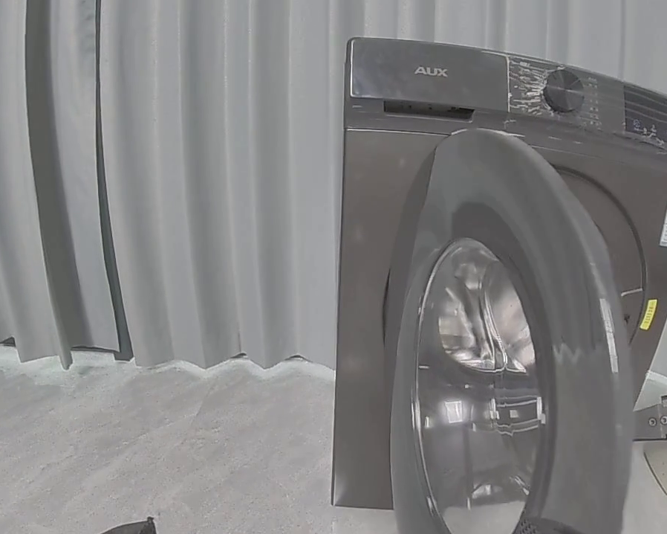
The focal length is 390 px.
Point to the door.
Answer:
(509, 400)

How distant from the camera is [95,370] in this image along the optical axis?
3.986ft

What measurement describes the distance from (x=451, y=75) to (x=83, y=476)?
1082 millimetres

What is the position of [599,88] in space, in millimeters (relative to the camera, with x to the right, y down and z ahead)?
(380, -271, 478)

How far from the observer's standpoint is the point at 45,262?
39.41 inches

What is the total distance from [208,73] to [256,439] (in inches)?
39.97

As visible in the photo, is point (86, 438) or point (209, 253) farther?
point (209, 253)

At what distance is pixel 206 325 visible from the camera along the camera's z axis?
1.191 m

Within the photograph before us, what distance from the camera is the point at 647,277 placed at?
1.773ft

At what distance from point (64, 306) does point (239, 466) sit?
822mm

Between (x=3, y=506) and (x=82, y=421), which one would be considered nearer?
(x=3, y=506)

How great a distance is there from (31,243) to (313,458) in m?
1.029

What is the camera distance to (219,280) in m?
1.194

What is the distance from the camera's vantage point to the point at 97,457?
801 mm

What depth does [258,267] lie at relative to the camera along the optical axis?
114.9 cm

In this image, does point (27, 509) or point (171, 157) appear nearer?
point (27, 509)

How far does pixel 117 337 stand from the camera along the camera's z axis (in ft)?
3.960

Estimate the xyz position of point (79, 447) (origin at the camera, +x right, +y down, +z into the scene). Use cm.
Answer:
(-67.3, 45.2, 82.7)
